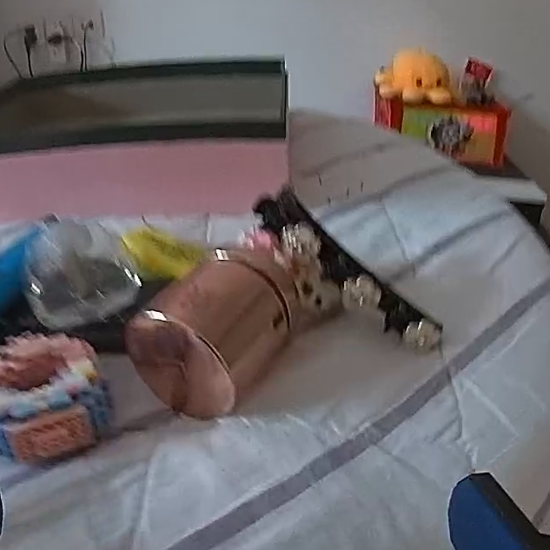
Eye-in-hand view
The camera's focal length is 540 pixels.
If you flipped this picture across its horizontal axis, on which side of the rose-gold cylinder near (220, 324) would the yellow plush toy be: left or right? right
Numbering the items starting from the image's right edge, which gets number 1, the rose-gold cylinder near (220, 324) or the yellow plush toy? the yellow plush toy
At the same distance, could all of the yellow plush toy be captured in a frame sized to just contain the rose-gold cylinder near (220, 324)? no
If only a small patch of counter is free, is the rose-gold cylinder near (220, 324) the worse one to put there rather than the yellow plush toy? no
Pulled directly away from the camera, would the yellow plush toy lead the way ahead of the rose-gold cylinder near (220, 324)? yes
Imagine walking toward the camera from a point far beyond both objects along its line of sight. Which would you reach first, the yellow plush toy or the rose-gold cylinder near (220, 324)? the yellow plush toy
